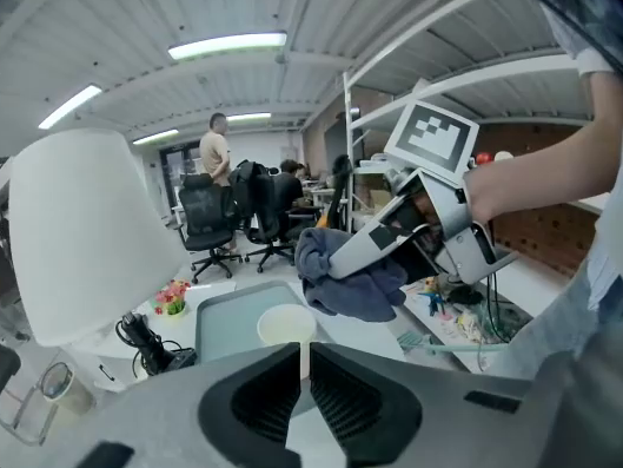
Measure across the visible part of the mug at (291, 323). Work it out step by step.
Physical size ≈ 8.1 cm
Opposite edges: (257, 325), (315, 323)
Size in the image = √((315 - 257)² + (325 - 323)²) = 58 px
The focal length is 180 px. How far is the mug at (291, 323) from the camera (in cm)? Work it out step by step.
Depth = focal length · physical size / size in the image = 180 · 8.1 / 58 = 25.1 cm
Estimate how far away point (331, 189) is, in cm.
283.7
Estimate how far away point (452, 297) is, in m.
0.949
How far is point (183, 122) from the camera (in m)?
3.112
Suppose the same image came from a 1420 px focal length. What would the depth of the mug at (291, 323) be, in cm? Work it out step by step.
Depth = focal length · physical size / size in the image = 1420 · 8.1 / 58 = 198.3 cm
